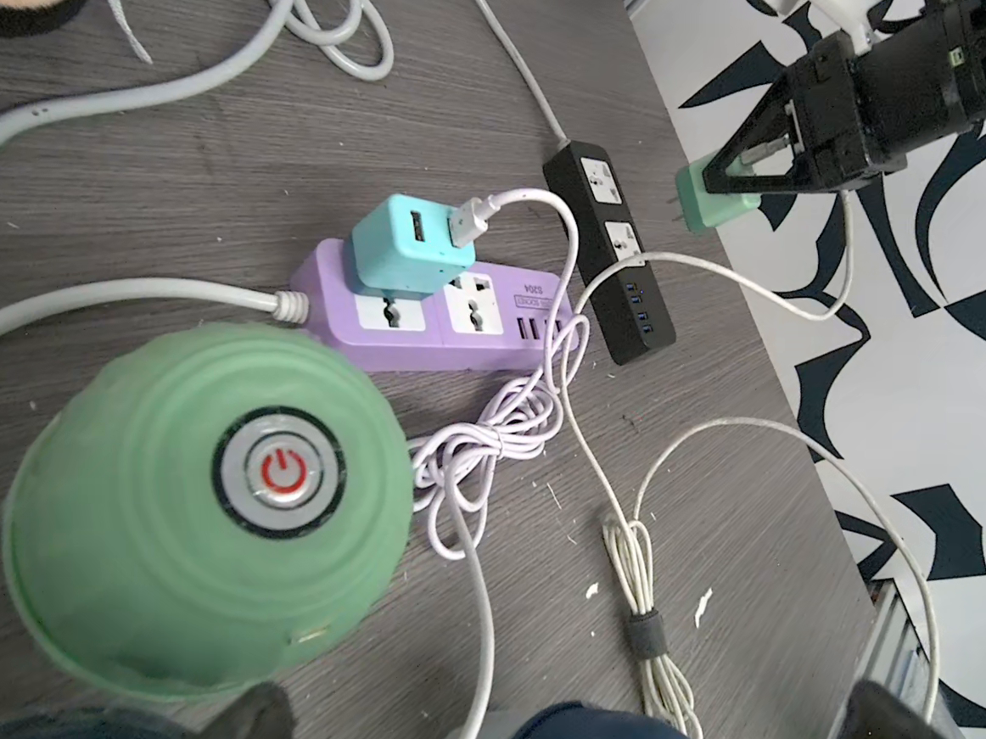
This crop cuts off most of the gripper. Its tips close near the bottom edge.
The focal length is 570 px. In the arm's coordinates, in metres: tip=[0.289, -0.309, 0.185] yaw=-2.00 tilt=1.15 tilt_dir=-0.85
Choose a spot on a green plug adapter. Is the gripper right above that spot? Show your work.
Green plug adapter: at (716, 201)
Spot straight below the gripper: (239, 732)
Gap right in the picture ≈ 0.183 m
Gap up in the picture ≈ 0.284 m
Picture right, in the arm's axes = (cos(yaw), sin(yaw)) = (cos(-2.00), sin(-2.00)) = (-0.416, -0.909)
Picture up, in the arm's axes = (-sin(yaw), cos(yaw)) = (0.909, -0.416)
Move = gap right × picture right + gap up × picture up = 0.183 × (-0.416, -0.909) + 0.284 × (0.909, -0.416) = (0.182, -0.284) m
New position = tip + move = (0.289, -0.309) + (0.182, -0.284) = (0.471, -0.593) m
Length of the move = √(0.182² + (-0.284)²) = 0.337 m
Lined up (within 0.02 m)? 0.337 ≥ 0.02, so no
